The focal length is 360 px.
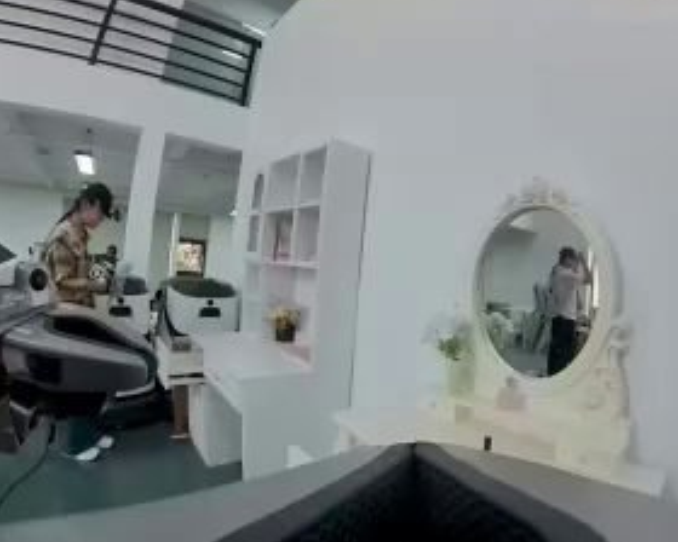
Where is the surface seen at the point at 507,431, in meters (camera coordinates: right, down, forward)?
(0.551, 0.557, 1.095)

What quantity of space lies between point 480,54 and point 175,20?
3.35 m

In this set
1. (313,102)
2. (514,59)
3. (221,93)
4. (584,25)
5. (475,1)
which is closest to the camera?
(584,25)

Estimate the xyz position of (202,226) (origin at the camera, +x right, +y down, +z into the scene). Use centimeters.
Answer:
(-238.2, -75.9, 633.6)

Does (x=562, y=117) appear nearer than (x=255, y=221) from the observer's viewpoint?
Yes

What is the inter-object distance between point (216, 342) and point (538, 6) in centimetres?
244.7

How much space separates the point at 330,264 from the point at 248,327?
1035 millimetres

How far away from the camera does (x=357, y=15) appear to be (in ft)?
7.05

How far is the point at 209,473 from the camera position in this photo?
2.12 metres

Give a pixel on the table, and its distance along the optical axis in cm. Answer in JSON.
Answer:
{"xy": [526, 427], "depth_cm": 96.5}

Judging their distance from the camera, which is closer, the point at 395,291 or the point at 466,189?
the point at 466,189

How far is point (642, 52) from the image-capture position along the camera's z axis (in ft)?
2.62

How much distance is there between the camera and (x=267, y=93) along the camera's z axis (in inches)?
127.19

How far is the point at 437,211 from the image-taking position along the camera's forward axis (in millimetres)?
1497

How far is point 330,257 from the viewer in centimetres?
184.2

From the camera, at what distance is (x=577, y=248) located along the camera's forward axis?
983 millimetres

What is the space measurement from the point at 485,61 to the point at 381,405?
65.14 inches

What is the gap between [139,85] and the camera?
3021 millimetres
